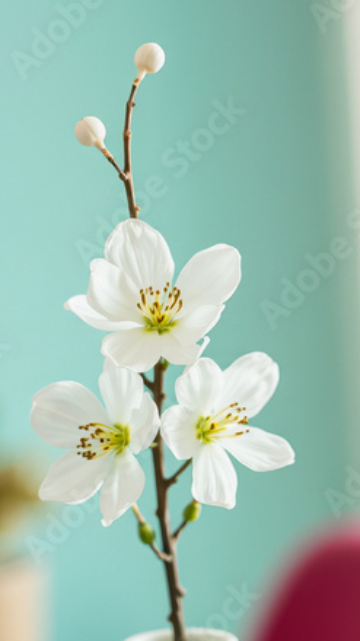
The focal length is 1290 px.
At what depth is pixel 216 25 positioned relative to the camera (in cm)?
252

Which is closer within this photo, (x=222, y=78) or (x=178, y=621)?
(x=178, y=621)

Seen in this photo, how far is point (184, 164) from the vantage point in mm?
2486

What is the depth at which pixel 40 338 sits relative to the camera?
2.30 meters

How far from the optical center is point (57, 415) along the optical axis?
0.62 metres

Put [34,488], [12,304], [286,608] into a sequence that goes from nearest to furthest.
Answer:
[286,608] → [34,488] → [12,304]

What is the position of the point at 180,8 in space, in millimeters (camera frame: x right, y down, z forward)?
(-1, -574, 2487)

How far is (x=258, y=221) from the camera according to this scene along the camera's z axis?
101 inches

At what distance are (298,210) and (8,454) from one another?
0.91 m

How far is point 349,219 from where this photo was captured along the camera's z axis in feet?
8.57

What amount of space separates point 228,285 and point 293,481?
6.68 ft

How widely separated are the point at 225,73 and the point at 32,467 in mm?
974

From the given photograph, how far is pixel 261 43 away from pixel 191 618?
1.12 meters

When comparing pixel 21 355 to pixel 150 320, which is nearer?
pixel 150 320

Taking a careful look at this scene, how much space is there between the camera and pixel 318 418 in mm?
2615

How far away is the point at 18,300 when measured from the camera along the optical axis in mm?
2282

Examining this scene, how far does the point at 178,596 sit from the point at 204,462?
0.09 meters

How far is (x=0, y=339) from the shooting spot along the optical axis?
7.42 ft

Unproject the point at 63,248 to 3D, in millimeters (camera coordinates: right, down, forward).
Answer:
(-208, -125, 2324)

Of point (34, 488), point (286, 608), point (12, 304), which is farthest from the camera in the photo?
point (12, 304)

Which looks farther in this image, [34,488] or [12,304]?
[12,304]

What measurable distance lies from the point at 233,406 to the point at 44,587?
1.46m

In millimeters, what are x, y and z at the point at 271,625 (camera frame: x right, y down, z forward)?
(108, 356, 1482)
